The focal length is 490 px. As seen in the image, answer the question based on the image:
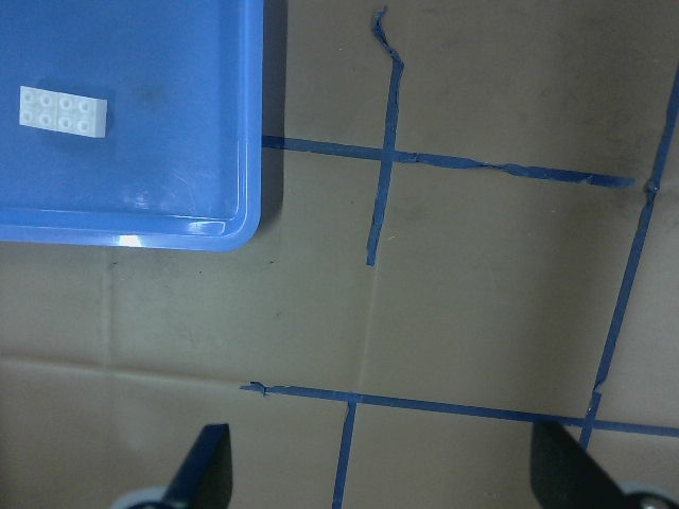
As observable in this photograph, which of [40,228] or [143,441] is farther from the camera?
[143,441]

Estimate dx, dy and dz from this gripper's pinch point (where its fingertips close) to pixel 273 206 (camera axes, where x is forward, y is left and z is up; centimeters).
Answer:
(28.8, 7.4, 10.2)

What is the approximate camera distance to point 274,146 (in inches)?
17.11

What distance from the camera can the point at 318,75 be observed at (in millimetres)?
420

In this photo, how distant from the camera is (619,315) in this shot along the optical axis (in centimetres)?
46.6

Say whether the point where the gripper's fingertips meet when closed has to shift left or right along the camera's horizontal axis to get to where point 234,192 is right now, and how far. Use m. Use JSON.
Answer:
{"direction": "left", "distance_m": 0.107}

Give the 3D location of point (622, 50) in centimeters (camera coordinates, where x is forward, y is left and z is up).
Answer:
(40.9, -23.4, 17.0)

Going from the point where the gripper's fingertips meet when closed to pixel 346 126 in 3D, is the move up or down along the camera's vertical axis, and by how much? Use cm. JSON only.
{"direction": "up", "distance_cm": 16.9}

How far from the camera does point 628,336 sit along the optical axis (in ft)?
1.545

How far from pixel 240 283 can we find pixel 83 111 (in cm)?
19.8

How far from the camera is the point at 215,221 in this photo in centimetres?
44.8

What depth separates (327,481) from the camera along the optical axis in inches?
20.38

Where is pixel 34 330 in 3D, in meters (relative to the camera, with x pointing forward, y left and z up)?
(0.484, 0.303, -0.075)

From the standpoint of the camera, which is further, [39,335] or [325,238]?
[39,335]

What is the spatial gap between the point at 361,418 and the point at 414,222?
0.206m

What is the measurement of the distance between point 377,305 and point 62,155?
1.040ft

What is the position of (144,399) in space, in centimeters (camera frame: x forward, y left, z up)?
(50.0, 20.0, -14.7)

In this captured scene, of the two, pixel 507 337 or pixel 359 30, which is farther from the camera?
pixel 507 337

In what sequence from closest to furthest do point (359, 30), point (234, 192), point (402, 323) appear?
point (359, 30)
point (234, 192)
point (402, 323)

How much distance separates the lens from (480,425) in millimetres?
497

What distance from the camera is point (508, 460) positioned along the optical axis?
19.93 inches

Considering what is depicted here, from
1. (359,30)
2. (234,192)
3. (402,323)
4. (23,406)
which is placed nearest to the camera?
(359,30)

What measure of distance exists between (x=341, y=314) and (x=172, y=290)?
16.2 centimetres

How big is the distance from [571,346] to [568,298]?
4.9 cm

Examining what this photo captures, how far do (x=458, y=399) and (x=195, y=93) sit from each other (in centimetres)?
37.8

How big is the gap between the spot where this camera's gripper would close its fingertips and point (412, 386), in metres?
0.341

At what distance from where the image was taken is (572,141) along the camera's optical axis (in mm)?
428
